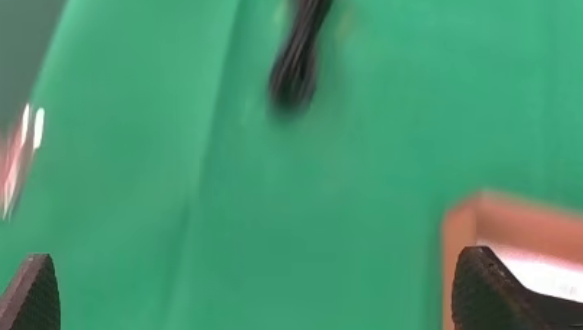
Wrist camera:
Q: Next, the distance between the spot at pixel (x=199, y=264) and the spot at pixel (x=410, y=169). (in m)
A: 0.225 meters
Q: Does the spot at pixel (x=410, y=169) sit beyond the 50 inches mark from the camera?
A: no
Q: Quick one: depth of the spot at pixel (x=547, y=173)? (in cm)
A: 65.6 centimeters
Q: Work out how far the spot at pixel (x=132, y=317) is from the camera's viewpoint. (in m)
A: 0.441 meters
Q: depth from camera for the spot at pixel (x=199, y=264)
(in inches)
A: 18.9 inches
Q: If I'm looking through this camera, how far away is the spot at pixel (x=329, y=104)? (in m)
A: 0.592 meters
